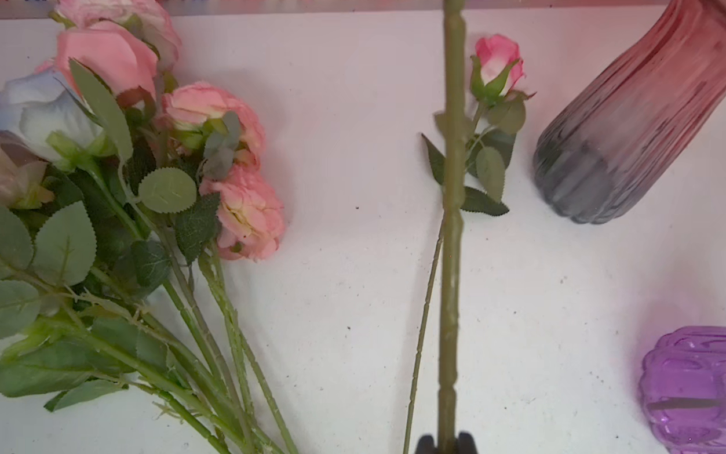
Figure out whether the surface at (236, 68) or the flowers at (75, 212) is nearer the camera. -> The flowers at (75, 212)
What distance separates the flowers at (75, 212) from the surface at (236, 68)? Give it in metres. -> 0.184 m
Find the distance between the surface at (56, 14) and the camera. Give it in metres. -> 0.392 m
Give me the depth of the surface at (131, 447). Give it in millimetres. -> 305 mm
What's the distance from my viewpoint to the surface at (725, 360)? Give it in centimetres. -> 21.6 cm
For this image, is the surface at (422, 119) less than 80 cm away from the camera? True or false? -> True
